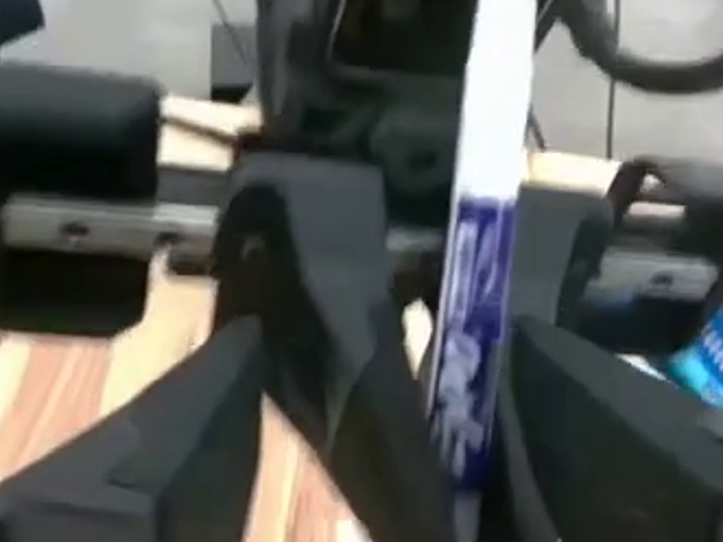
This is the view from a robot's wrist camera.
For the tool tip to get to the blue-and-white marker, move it 1.3 centimeters to the right, 0.2 centimeters up and 0.0 centimeters forward.
